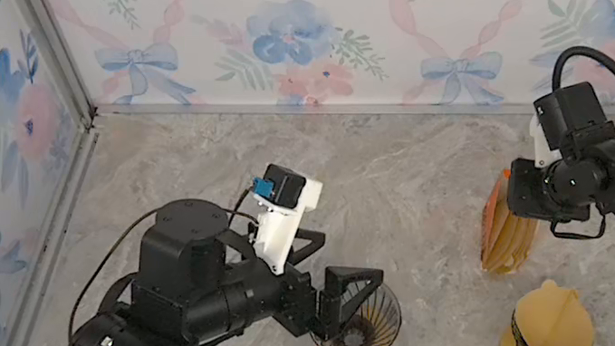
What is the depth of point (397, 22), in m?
1.150
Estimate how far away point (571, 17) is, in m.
1.146
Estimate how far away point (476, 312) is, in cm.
98.7
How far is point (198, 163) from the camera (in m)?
1.168
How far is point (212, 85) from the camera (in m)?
1.247
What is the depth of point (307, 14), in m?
1.138
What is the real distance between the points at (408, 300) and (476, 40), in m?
0.477
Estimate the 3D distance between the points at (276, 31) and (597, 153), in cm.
67.5
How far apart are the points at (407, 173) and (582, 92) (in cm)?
47.6
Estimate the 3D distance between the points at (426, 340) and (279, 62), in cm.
55.9
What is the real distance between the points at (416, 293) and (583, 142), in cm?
39.7
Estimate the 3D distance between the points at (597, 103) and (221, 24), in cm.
67.8
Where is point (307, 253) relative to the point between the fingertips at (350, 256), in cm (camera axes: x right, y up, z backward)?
-4.7, 0.1, -2.4
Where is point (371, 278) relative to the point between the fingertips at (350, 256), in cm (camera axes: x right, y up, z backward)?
2.1, -1.5, 4.8
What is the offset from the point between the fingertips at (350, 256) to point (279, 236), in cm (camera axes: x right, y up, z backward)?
-6.3, 2.8, 8.3
